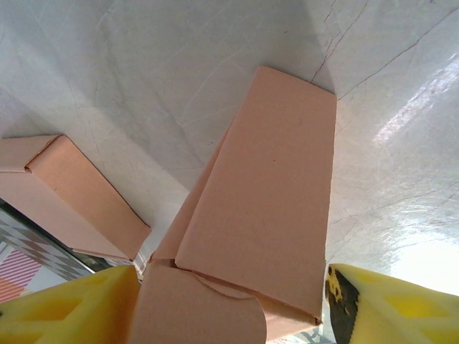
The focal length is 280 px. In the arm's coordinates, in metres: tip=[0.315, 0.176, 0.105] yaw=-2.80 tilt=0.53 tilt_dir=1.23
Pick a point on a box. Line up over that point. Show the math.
Box: pixel (50, 182)
Where the gripper would land: (288, 112)
Offset right in the image ≈ -0.175 m
Offset up in the image ≈ -0.081 m
Image right, in the arm's axes = (cos(yaw), sin(yaw)) = (cos(-2.80), sin(-2.80)) = (-0.942, -0.335)
Image up, in the arm's axes = (-sin(yaw), cos(yaw)) = (0.335, -0.942)
Move = offset right × image right + offset up × image up = -0.175 × (-0.942, -0.335) + (-0.081) × (0.335, -0.942) = (0.138, 0.135) m
Goal = tip + move = (0.315, 0.176) + (0.138, 0.135) = (0.453, 0.311) m
Distance to move = √(0.138² + 0.135²) = 0.193 m
Lined up before moving (within 0.02 m)? 0.193 ≥ 0.02, so no
